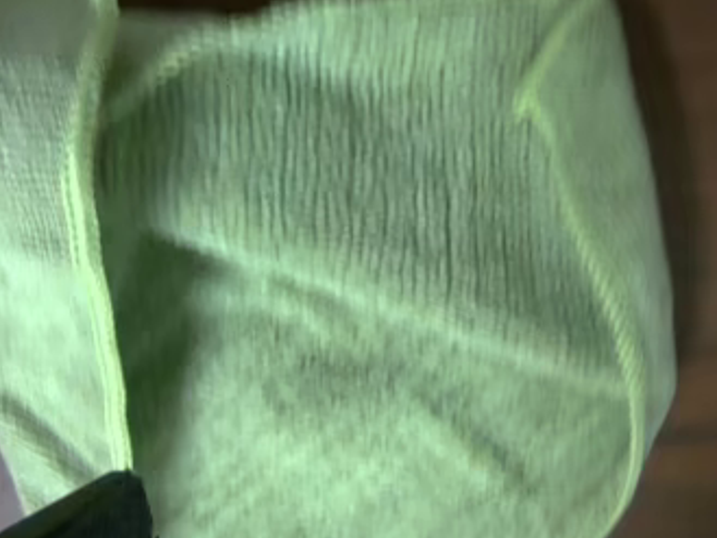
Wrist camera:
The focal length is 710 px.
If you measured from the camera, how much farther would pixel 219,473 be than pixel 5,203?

2.9 in.

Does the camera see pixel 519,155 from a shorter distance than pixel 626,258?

Nope.

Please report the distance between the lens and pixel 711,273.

6.7 in.

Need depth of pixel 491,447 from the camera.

7.6 in.

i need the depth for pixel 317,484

8.1 in.

